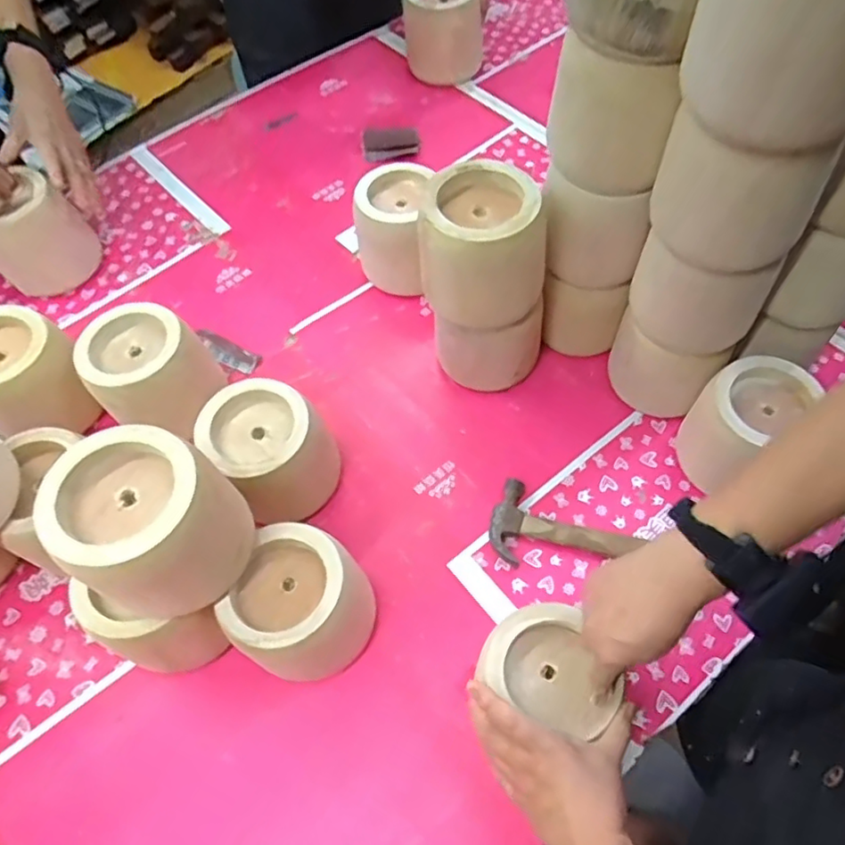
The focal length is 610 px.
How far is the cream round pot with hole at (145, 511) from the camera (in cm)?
52.4
